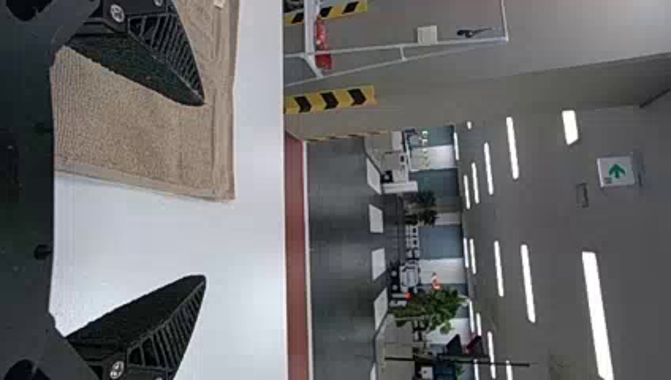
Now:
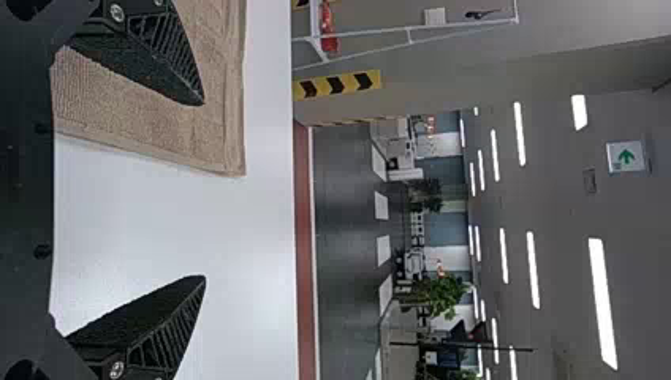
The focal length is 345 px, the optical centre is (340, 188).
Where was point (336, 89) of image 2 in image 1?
[330, 104]
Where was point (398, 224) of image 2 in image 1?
[392, 236]
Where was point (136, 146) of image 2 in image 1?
[120, 176]
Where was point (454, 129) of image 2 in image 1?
[448, 141]
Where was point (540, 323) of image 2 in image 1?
[536, 337]
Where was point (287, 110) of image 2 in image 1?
[278, 128]
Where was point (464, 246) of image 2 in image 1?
[459, 258]
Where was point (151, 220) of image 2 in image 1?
[134, 251]
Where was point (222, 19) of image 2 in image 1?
[212, 45]
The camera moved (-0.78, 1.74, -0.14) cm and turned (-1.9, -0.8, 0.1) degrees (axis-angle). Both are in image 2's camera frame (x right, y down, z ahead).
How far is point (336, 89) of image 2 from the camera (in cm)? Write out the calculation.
Same point in image 1: (330, 104)
Lens distortion: small
With the camera's turn undone = (330, 104) rotated by (1.9, 0.8, -0.1) degrees = (335, 92)
Disparity in y = 92 - 89 = 3 px, too small to triangulate
Depth ≈ 231.7 cm
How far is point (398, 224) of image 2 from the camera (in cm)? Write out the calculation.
Same point in image 1: (392, 236)
Lens distortion: small
With the camera's turn undone = (392, 236) rotated by (1.9, 0.8, -0.1) degrees = (397, 224)
Disparity in x = 397 - 398 = -1 px, too small to triangulate
Depth ≈ 1034.4 cm
